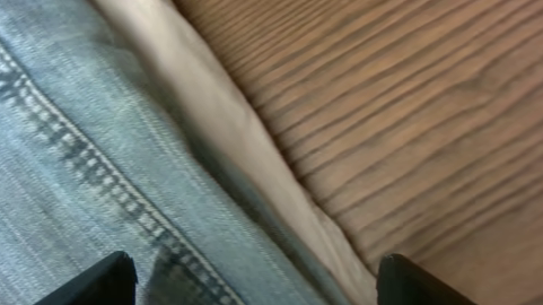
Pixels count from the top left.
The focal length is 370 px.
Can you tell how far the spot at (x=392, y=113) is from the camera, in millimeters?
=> 168 mm
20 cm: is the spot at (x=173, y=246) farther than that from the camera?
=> no
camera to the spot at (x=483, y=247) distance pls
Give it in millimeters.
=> 149 mm
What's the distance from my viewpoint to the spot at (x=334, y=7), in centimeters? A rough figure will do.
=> 19 cm
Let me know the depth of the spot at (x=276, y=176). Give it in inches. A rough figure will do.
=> 6 in
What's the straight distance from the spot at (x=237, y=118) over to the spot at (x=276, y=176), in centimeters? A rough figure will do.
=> 3 cm
